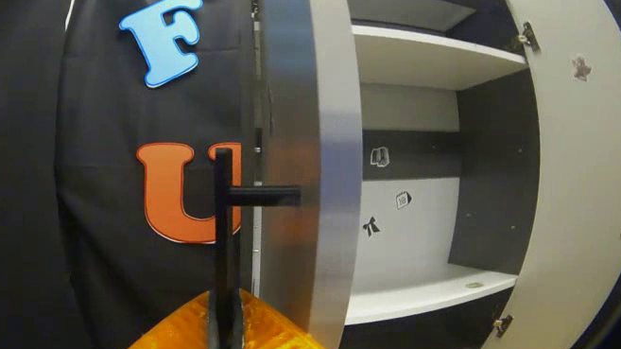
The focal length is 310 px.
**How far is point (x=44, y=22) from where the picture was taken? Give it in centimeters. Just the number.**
47.2

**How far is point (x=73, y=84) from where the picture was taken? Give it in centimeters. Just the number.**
59.7

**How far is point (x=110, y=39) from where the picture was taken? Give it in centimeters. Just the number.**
63.7

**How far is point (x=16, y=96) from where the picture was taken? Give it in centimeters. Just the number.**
43.0

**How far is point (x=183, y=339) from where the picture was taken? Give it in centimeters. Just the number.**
9.0

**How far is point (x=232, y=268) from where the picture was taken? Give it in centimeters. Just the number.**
11.8

